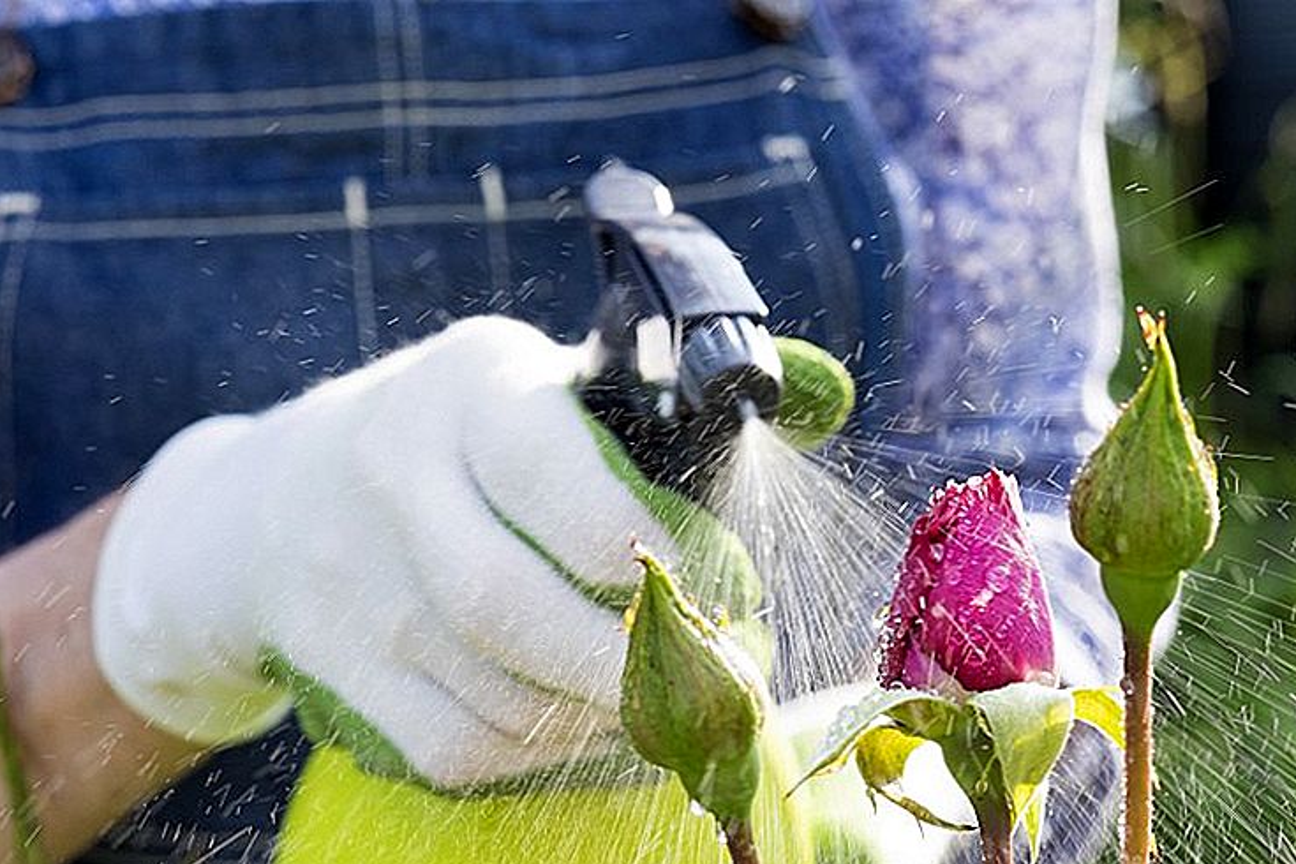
Operator: i need the depth for the white garden glove
In inches, please.
Robot: Its depth is about 30.2 inches.
Operator: Can I get the width of the white garden glove, in inches?
Robot: Probably around 3.7 inches.
Operator: How wide do my fingers need to spread to hold the spray nozzle, in inches?
Robot: Roughly 1.3 inches.
Operator: Estimate the physical length of the green rose bud at (1147, 494) from the picture. In inches, please.
Robot: Roughly 1.7 inches.
Operator: Would a 1.3 inches slot accommodate the green rose bud at (1147, 494) widthwise?
Robot: yes
Operator: Distance, the spray nozzle at (674, 334) to the overall pocket at (316, 297), in inches?
Robot: approx 15.1 inches
